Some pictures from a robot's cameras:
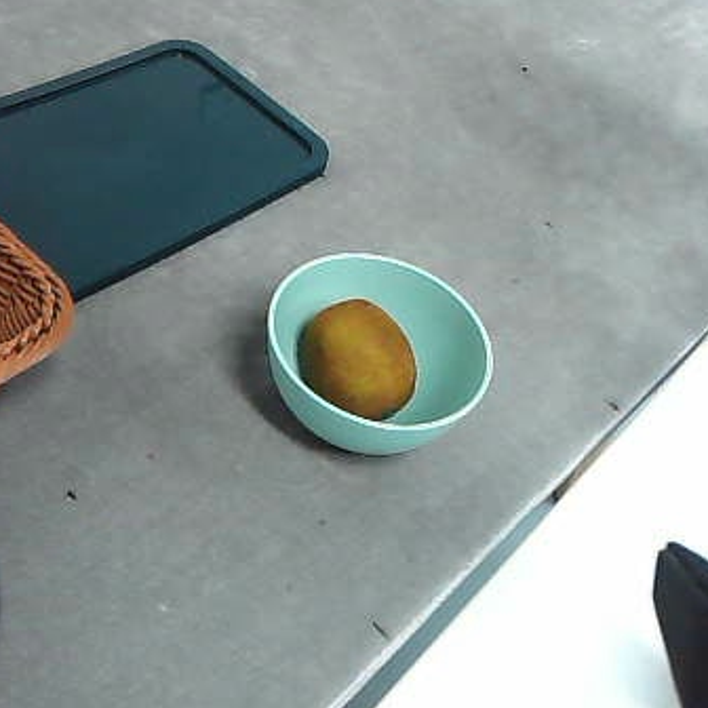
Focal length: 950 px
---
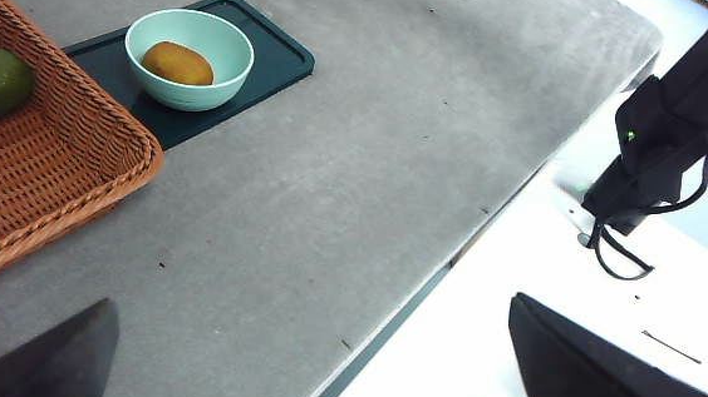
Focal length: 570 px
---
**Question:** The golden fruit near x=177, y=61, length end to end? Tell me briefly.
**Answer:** Estimated 66 mm.

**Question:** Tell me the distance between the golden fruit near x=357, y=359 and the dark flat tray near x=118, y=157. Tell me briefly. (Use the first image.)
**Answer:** Somewhere around 232 mm.

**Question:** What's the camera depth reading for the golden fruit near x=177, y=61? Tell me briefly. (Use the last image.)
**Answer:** Estimated at 543 mm.

